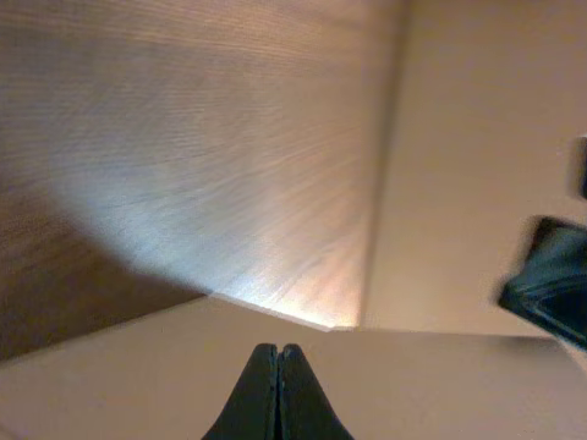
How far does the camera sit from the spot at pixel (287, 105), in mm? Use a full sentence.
From the lens, the spot at pixel (287, 105) is about 370 mm away.
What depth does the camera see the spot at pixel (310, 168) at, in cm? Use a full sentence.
The spot at pixel (310, 168) has a depth from the camera of 45.6 cm.
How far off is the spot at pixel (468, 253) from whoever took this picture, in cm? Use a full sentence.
The estimated depth of the spot at pixel (468, 253) from the camera is 84.8 cm.
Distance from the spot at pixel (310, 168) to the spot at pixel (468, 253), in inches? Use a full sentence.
Measured in 3D, the distance from the spot at pixel (468, 253) to the spot at pixel (310, 168) is 21.4 in.
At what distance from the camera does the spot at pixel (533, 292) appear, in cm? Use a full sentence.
The distance from the camera to the spot at pixel (533, 292) is 22.3 cm.
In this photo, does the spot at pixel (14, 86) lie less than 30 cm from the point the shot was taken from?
yep
